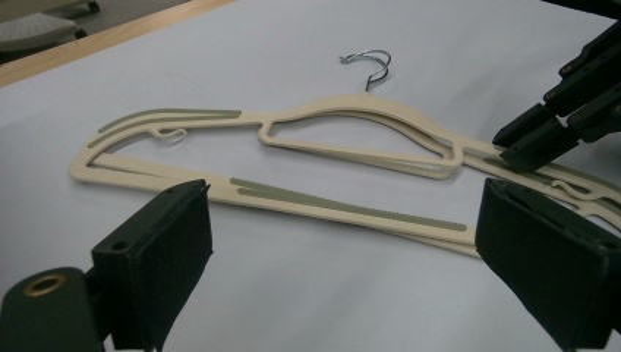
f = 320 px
the surface at 98,93 depth (from camera):
305 millimetres
the surface at 459,69 depth (from camera):
323 millimetres
the surface at 463,225 depth (from camera):
208 millimetres
the surface at 271,43 depth (from camera):
360 millimetres
the surface at 377,222 depth (from camera):
205 millimetres
the surface at 382,49 depth (from camera):
350 millimetres
the surface at 570,255 depth (from camera):
65 millimetres
point-to-point distance the surface at 98,93–the surface at 463,225:
339 millimetres
